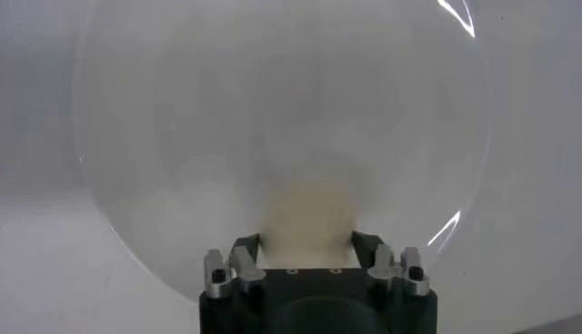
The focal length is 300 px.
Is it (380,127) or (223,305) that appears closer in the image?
(223,305)

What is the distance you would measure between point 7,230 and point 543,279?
0.495 metres

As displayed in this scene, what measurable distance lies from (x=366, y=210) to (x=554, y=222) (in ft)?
0.773

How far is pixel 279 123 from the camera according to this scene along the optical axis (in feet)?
0.754

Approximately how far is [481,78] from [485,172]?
0.095 meters

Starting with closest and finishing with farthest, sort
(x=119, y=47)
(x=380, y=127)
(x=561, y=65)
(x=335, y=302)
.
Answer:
(x=335, y=302), (x=119, y=47), (x=380, y=127), (x=561, y=65)

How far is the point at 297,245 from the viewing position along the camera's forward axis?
0.751 feet

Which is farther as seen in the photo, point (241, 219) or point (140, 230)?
point (241, 219)

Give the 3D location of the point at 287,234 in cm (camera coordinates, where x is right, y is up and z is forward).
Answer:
(-0.4, -4.8, 23.0)

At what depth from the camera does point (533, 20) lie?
0.282 metres

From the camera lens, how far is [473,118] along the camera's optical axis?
0.253 metres

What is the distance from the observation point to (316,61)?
230mm

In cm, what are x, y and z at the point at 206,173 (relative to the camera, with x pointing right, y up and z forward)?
(-6.3, -0.1, 22.0)

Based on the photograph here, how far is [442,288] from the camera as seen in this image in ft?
0.968

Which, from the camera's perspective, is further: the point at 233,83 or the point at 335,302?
the point at 233,83

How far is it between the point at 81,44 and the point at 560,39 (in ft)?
1.345

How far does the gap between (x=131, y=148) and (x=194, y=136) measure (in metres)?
0.041

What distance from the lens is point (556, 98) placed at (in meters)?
0.301

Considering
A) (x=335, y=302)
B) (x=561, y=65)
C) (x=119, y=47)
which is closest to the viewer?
(x=335, y=302)

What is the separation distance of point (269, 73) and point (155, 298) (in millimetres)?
191

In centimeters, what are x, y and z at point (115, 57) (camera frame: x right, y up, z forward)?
(-11.1, 7.2, 18.6)

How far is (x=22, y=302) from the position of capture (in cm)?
20.5

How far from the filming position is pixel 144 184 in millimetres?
203
